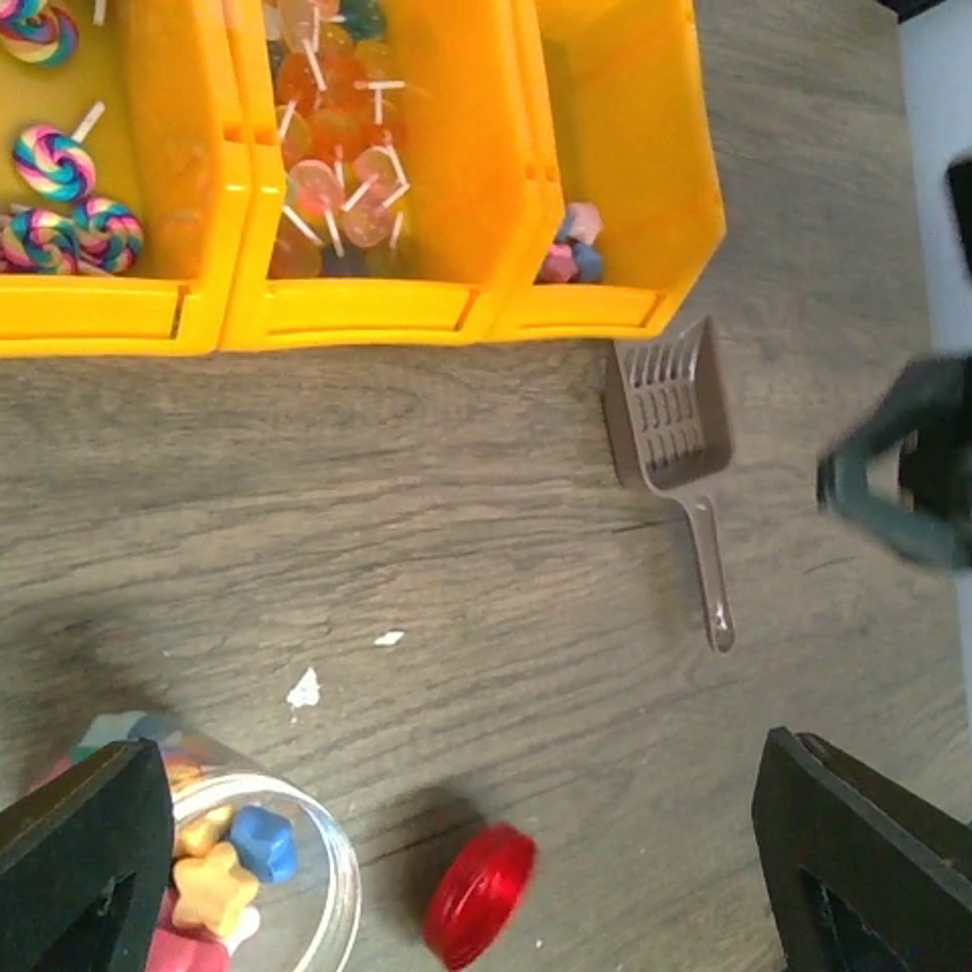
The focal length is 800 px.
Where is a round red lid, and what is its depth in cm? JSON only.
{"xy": [484, 881], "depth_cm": 33.9}
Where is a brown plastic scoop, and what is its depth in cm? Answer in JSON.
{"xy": [665, 395], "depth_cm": 46.8}
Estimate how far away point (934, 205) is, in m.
0.739
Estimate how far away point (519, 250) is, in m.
0.319
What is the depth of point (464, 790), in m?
0.369
